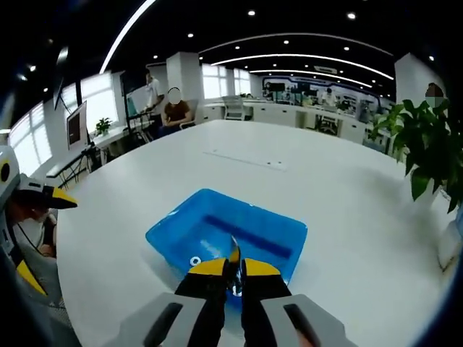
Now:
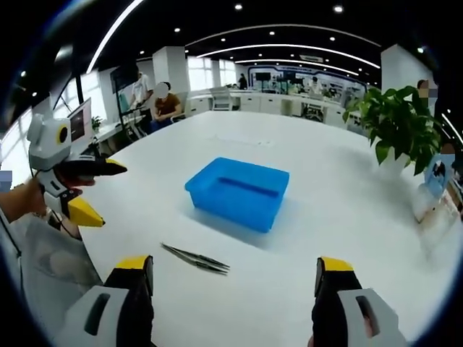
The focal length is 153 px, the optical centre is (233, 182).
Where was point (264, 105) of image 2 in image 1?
[278, 116]
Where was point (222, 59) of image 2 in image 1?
[237, 68]
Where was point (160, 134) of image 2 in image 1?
[158, 144]
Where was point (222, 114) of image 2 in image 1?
[231, 124]
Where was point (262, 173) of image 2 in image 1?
[265, 219]
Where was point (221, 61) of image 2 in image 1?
[235, 70]
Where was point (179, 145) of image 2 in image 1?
[172, 160]
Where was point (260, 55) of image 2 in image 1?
[274, 65]
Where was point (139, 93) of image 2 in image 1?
[150, 98]
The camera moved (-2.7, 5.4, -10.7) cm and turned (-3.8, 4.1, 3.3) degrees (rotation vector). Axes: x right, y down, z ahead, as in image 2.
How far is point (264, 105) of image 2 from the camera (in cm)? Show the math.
In image 1: (278, 116)
Lens distortion: too large to triangulate
Depth ≈ 226.3 cm
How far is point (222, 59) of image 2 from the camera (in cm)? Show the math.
In image 1: (237, 68)
Lens distortion: too large to triangulate
Depth ≈ 413.8 cm
